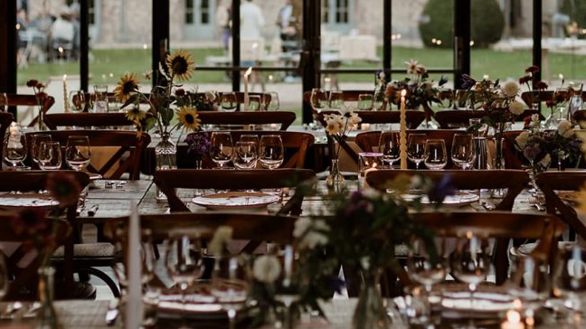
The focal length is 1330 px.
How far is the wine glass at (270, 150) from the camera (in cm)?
534.4
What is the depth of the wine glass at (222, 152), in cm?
523.4
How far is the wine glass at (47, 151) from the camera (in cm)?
496.5
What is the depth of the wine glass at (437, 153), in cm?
515.6
